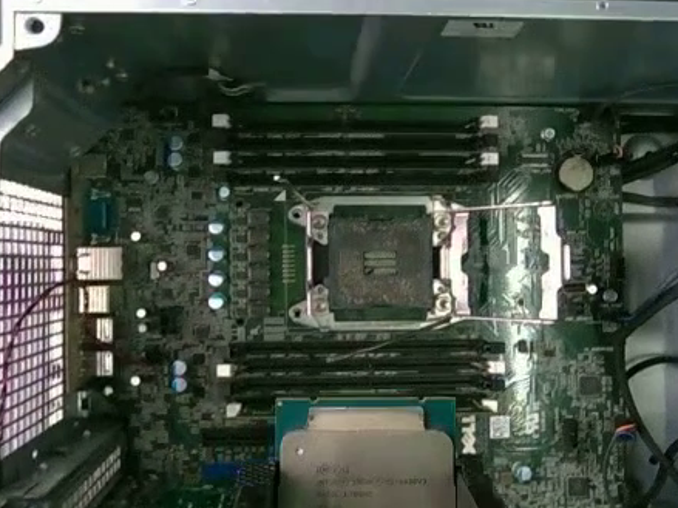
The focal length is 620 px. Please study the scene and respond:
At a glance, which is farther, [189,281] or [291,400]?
[189,281]

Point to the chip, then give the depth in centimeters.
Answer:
(368,505), 14.9 centimeters

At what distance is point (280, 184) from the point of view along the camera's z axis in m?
0.35

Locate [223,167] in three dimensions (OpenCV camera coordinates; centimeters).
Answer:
(-6.4, -4.8, 33.8)

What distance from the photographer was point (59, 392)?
0.30 metres

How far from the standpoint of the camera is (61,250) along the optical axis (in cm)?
30.1

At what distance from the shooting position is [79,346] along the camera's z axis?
31.7 cm

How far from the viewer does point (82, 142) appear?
27.8 cm

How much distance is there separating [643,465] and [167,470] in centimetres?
27.9

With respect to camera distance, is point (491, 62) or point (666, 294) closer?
point (491, 62)

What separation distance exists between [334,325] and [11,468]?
0.17m

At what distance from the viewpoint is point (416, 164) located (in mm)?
350

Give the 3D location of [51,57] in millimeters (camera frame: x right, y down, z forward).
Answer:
(-99, -68, 207)

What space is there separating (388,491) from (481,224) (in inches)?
9.00

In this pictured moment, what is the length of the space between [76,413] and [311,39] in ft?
0.72

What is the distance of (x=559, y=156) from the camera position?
0.36 metres

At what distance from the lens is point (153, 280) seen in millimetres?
340

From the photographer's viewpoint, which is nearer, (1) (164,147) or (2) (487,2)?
(2) (487,2)
